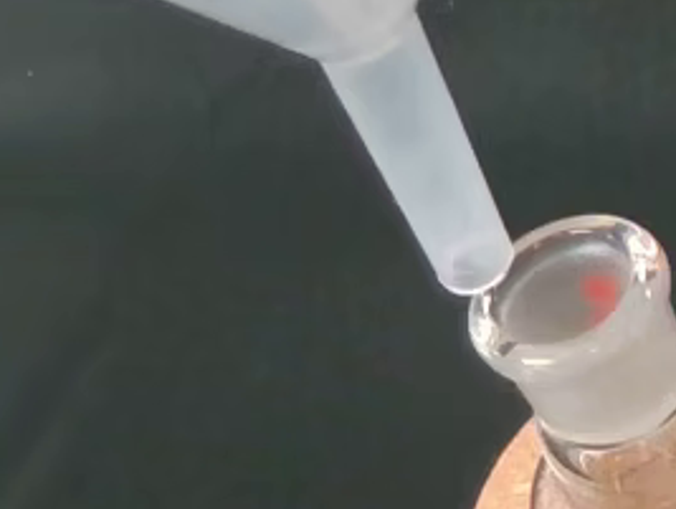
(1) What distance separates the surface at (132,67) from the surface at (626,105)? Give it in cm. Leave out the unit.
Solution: 15.1
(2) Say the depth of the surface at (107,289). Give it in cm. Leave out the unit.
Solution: 38.4
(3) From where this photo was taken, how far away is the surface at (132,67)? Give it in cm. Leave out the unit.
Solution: 43.6
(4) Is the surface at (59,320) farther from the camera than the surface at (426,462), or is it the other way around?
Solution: surface at (59,320)
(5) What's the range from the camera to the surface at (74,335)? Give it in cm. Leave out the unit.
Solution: 37.9
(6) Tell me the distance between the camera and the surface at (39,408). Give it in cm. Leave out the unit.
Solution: 36.9
